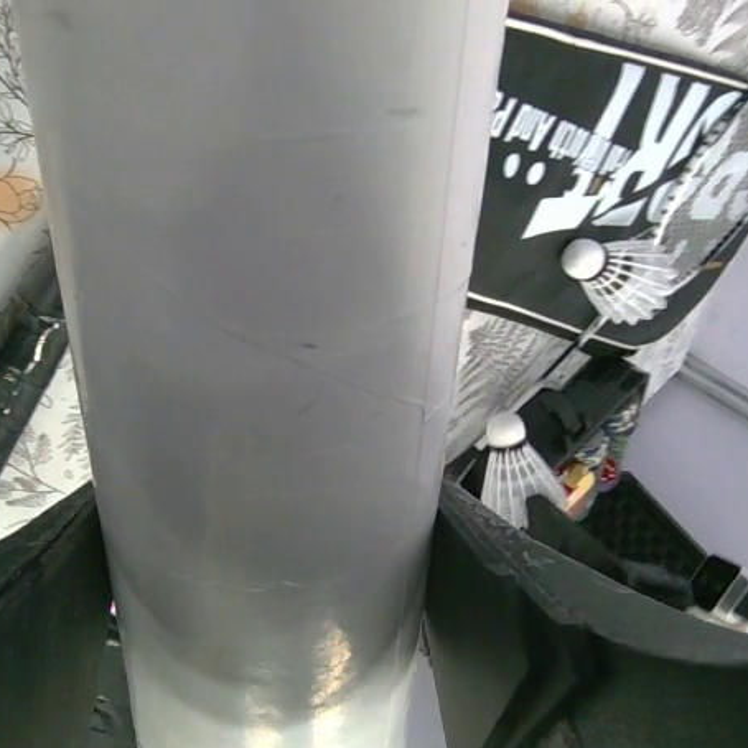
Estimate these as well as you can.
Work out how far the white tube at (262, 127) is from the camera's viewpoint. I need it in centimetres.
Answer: The depth is 7.1 centimetres.
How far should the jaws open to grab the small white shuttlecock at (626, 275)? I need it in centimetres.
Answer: Probably around 6.0 centimetres.
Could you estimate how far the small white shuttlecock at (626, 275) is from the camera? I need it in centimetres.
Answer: 48.0 centimetres.
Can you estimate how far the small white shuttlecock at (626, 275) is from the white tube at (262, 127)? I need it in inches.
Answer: That's roughly 18.7 inches.
